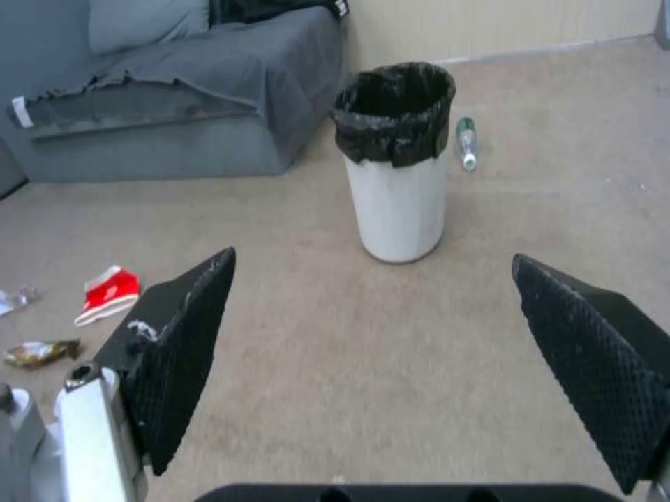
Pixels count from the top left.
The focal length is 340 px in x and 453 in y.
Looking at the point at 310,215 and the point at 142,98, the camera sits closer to the point at 310,215.
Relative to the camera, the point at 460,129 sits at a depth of ninety-eight centimetres.
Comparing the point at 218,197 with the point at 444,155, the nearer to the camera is the point at 444,155.
